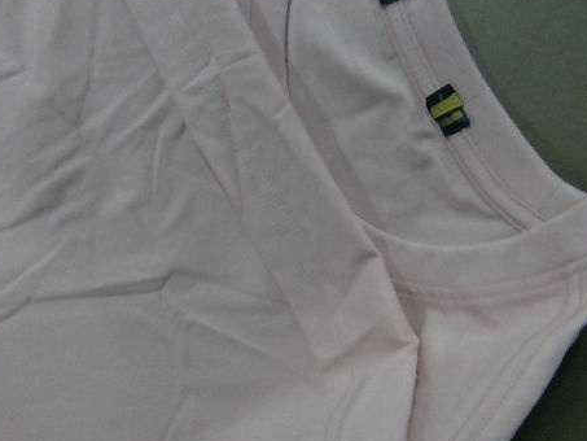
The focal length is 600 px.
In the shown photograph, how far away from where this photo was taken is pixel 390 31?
0.837ft

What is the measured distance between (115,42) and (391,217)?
0.162m

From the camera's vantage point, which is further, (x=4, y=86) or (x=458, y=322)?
(x=4, y=86)

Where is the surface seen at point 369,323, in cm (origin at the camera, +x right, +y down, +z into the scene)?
(3.2, 4.4, 25.1)

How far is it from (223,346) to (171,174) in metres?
0.086

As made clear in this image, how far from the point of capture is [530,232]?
0.755 ft

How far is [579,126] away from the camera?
227 mm

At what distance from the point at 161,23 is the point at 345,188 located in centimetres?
12.0

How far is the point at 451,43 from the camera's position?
244 mm

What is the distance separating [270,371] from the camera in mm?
275

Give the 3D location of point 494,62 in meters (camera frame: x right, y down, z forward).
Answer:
(0.081, -0.063, 0.237)

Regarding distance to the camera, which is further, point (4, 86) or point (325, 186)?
point (4, 86)

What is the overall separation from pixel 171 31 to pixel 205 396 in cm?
17.2

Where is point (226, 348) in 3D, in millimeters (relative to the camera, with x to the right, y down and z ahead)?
(-31, 60, 284)

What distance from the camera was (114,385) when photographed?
301 millimetres

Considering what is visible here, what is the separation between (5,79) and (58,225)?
8.1 centimetres

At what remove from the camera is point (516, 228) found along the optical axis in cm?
23.7

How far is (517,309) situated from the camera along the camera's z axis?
0.231m

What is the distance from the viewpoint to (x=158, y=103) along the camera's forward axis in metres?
0.293

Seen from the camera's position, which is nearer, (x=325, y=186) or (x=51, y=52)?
(x=325, y=186)

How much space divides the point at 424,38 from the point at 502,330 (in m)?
0.124

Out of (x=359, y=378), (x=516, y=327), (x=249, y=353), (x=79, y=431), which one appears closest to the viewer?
(x=516, y=327)

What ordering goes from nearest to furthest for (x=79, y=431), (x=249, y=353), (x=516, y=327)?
1. (x=516, y=327)
2. (x=249, y=353)
3. (x=79, y=431)
